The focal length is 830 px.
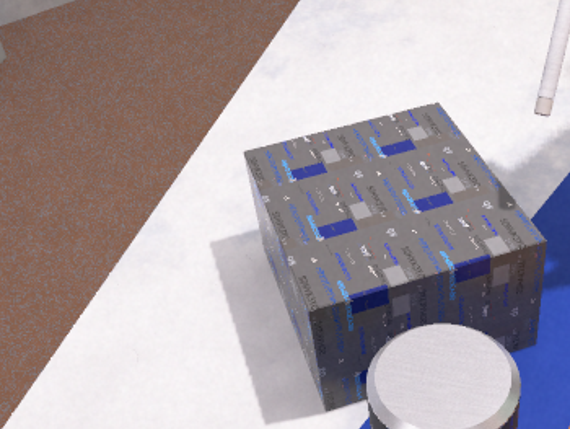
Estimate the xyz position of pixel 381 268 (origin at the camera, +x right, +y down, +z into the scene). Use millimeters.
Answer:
(53, 29, 448)

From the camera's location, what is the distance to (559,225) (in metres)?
0.58

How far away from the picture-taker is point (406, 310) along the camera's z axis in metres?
0.45

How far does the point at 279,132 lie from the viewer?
72.3 centimetres

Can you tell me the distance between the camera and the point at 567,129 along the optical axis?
26.45 inches

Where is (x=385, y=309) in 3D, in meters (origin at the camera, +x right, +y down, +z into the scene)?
(0.055, 0.051, 0.446)

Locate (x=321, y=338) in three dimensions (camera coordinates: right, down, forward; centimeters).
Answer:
(2.0, 6.7, 44.7)

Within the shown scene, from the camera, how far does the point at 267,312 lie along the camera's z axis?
55.9 centimetres

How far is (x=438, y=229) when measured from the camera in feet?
1.53

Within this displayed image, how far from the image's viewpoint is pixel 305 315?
0.45 m

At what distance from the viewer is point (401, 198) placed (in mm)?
492

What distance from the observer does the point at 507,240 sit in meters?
0.45
